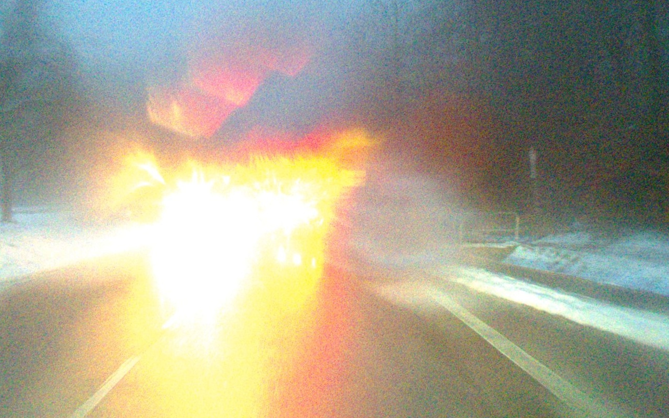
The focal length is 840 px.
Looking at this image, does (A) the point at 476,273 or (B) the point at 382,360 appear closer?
(B) the point at 382,360

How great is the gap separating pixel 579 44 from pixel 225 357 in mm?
21055

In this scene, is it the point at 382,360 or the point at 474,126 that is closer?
the point at 382,360

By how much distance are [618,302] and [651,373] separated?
4.21 m

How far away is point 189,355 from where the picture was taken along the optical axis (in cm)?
842

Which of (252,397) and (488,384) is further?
(488,384)

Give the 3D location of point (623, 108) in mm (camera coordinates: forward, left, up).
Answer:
(22218, -7574, 2499)

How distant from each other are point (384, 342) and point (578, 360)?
2.09 metres

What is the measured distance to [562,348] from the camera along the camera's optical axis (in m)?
9.23

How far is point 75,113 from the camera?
33911mm

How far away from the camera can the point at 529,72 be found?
24.5 m

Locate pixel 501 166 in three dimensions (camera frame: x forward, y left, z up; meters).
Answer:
(35.06, -6.95, 1.69)

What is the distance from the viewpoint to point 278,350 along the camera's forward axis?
879cm

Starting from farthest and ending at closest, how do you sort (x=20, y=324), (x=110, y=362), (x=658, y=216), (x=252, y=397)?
1. (x=658, y=216)
2. (x=20, y=324)
3. (x=110, y=362)
4. (x=252, y=397)

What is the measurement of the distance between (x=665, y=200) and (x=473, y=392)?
49.2ft

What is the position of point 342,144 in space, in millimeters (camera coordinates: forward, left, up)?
(72908, -646, 5320)

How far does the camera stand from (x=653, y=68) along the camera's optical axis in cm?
2571

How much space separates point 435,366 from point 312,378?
4.14 ft

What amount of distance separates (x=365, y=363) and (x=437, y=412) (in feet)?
6.26

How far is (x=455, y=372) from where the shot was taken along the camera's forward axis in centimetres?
772

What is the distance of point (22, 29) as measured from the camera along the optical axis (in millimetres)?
24159

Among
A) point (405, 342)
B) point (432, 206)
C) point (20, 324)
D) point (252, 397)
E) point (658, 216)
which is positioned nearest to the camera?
point (252, 397)

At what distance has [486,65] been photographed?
27162mm
